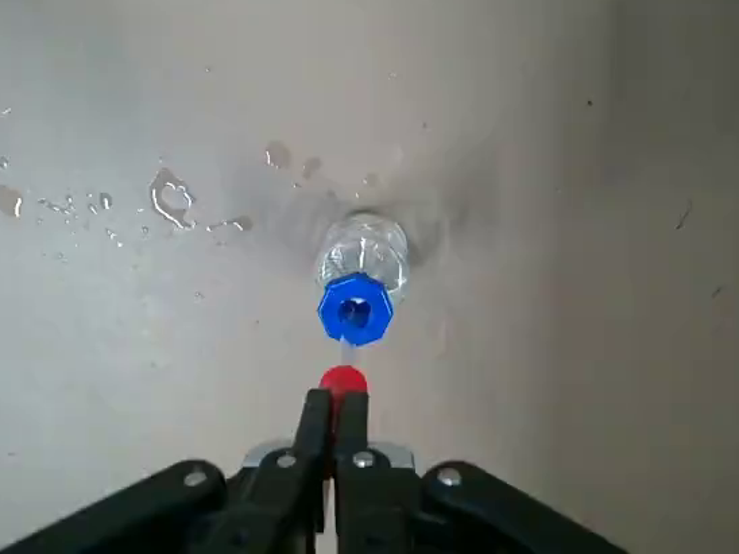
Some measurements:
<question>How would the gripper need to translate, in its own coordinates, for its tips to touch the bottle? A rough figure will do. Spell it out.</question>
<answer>right zero centimetres, then up two centimetres, then forward twelve centimetres</answer>
